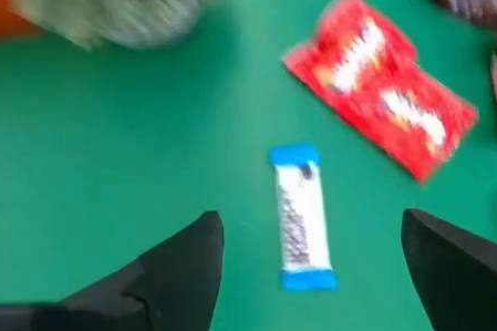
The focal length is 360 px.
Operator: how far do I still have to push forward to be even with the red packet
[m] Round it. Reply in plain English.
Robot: Projected onto the approach axis, the distance from the fingertips to the red packet comes to 0.18 m.
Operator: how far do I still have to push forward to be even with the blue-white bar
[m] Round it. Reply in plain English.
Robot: Projected onto the approach axis, the distance from the fingertips to the blue-white bar comes to 0.12 m.
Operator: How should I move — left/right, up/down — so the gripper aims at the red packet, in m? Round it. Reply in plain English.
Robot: Centering the claw on the red packet means moving it 0.07 m right and 0.02 m up.
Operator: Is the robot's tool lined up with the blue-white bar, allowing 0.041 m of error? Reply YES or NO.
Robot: NO
